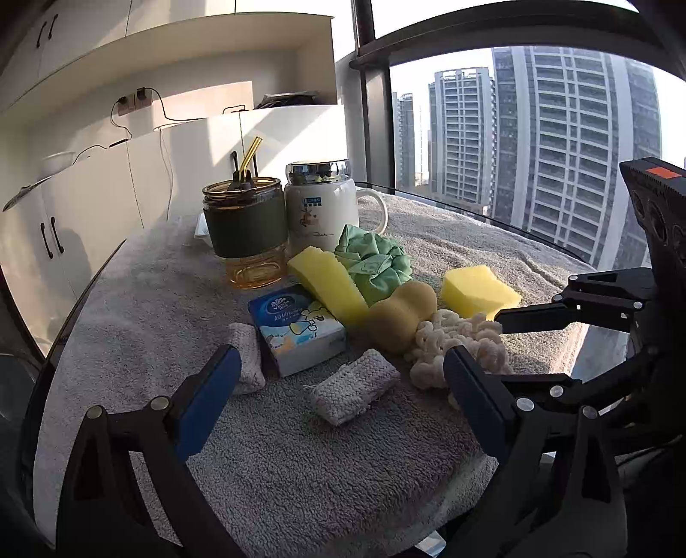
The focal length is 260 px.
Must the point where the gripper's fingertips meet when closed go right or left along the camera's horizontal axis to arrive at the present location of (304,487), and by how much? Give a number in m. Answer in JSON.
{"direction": "left", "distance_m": 0.018}

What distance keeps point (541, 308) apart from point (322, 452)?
160 mm

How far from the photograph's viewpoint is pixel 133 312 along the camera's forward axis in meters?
0.243

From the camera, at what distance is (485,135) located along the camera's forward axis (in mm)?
627

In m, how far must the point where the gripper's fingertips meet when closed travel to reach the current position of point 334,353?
0.059

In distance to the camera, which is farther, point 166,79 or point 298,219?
point 166,79

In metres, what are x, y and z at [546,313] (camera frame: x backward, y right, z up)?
(-0.131, 0.133, -0.025)

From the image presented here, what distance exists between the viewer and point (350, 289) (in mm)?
186

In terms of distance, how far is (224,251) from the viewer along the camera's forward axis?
0.250 m

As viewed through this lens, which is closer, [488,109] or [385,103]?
[488,109]

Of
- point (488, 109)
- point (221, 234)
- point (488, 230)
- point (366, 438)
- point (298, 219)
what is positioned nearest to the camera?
point (366, 438)

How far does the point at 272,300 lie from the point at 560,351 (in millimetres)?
248

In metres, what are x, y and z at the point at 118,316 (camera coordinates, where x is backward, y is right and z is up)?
(-0.235, -0.271, -0.051)

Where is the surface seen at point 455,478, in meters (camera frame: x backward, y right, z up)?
(-0.097, 0.059, -0.106)

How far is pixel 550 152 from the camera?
0.468 meters

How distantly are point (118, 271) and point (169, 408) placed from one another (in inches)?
18.13

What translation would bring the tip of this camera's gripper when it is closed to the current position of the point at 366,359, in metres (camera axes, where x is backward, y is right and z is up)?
(-0.025, 0.016, -0.017)

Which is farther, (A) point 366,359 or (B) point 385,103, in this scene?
(B) point 385,103

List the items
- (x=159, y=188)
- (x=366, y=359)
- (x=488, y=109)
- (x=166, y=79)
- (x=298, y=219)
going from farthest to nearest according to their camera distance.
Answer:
(x=166, y=79)
(x=159, y=188)
(x=488, y=109)
(x=298, y=219)
(x=366, y=359)

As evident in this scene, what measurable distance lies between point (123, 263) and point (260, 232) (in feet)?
1.214

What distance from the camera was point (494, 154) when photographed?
24.88 inches

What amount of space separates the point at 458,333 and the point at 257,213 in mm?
201

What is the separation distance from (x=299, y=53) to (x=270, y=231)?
1256mm

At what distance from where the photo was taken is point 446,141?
0.762 meters

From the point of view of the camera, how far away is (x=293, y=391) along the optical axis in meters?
0.160

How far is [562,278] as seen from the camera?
24.6cm

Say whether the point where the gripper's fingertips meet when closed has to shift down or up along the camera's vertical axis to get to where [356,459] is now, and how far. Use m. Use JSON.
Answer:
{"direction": "down", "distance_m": 0.064}
